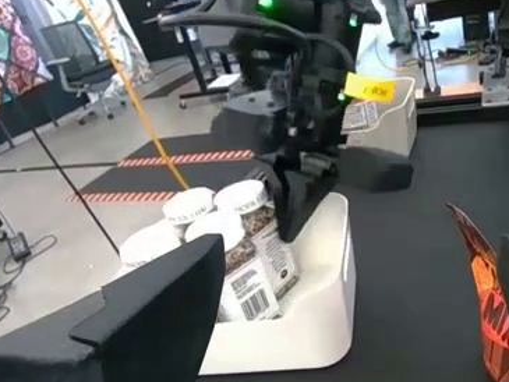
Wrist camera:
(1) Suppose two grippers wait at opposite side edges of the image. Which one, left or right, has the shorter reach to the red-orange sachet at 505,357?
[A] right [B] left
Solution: [A]
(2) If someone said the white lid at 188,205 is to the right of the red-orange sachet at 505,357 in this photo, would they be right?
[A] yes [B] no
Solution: [B]
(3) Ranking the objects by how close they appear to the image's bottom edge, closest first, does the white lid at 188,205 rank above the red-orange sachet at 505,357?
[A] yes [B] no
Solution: [B]
